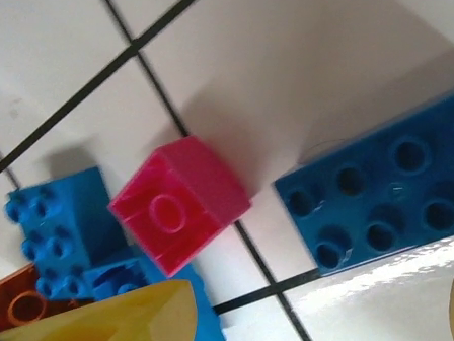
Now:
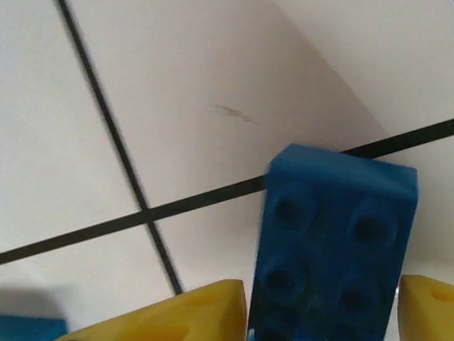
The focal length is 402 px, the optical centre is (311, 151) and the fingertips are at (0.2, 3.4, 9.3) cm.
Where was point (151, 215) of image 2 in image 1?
[137, 45]
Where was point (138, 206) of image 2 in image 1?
[126, 41]
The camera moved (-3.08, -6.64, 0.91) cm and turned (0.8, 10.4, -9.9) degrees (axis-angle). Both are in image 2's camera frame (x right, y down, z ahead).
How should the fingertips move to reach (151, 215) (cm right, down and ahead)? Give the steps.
Match in image 1: (137, 45)
Lens distortion: small
With the camera's turn undone = (137, 45) rotated by (-0.8, -10.4, 9.9) degrees = (67, 3)
Shift in y = 3 - 215 = -212 px
Pixels from centre = 3 - 151 = -148 px
Depth = (focal length · move down - pixels from centre · move ahead) / shift = (402 · (-6.64) - (-148) · 0.91) / (-212) = (-2669.28 - (-134.68)) / (-212) = -2534.6 / (-212) = 12.0 cm
Right of the camera = (x - centre x) · depth / focal length = (151 - 311) · 12.0 / 402 = -4.8 cm
Down from the camera = (y - centre y) · depth / focal length = (215 - 151) · 12.0 / 402 = 1.9 cm
From the fingertips = (right, down, depth) - fingertips = (-4.8, 1.9, 12.0) - (0.2, 3.4, 9.3) = (-5.0, -1.5, 2.7) cm
Between the fingers? no
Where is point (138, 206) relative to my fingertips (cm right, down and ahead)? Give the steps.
Match in image 1: (126, 41)
Lens distortion: small
With the camera's turn undone = (126, 41) rotated by (-0.8, -10.4, 9.9) degrees = (55, -4)
Shift in y = -4 - 206 = -210 px
Pixels from centre = -4 - 151 = -155 px
Depth = (focal length · move down - pixels from centre · move ahead) / shift = (402 · (-6.64) - (-155) · 0.91) / (-210) = (-2669.28 - (-141.05)) / (-210) = -2528.23 / (-210) = 12.0 cm
Right of the camera = (x - centre x) · depth / focal length = (138 - 311) · 12.0 / 402 = -5.2 cm
Down from the camera = (y - centre y) · depth / focal length = (206 - 151) · 12.0 / 402 = 1.6 cm
From the fingertips = (right, down, depth) - fingertips = (-5.2, 1.6, 12.0) - (0.2, 3.4, 9.3) = (-5.4, -1.8, 2.7) cm
Between the fingers? no
